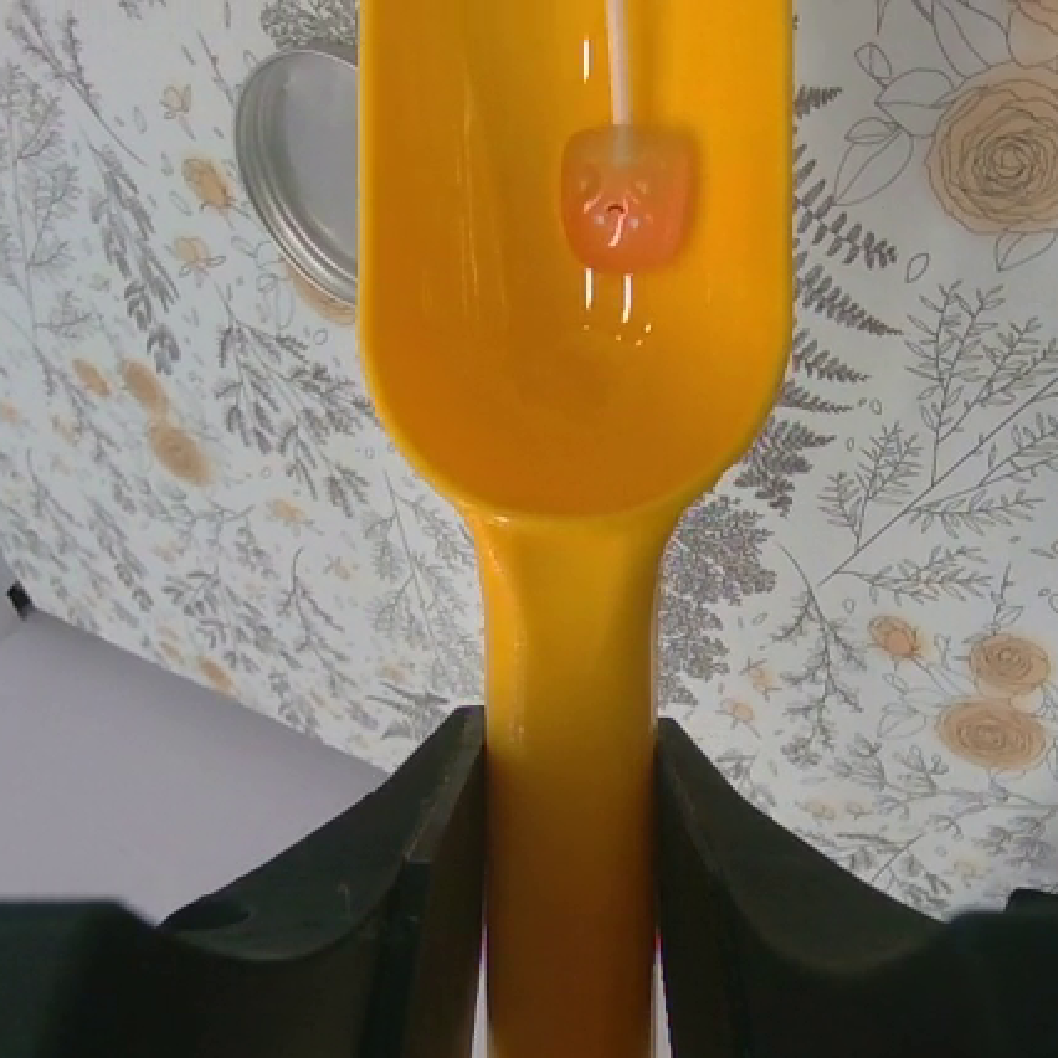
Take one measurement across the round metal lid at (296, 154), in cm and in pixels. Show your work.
True size ≈ 7.2 cm
Edges: (296, 50), (296, 266)
Size in pixels = 266 - 50 = 216 px
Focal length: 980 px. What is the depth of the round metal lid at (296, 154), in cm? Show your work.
Distance from the camera = focal length * true size / size in pixels = 980 * 7.2 / 216 = 32.7 cm
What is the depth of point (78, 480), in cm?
57.4
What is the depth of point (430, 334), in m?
0.138
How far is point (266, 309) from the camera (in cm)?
39.3
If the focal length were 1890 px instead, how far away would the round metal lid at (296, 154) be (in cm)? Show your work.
Distance from the camera = focal length * true size / size in pixels = 1890 * 7.2 / 216 = 63.0 cm
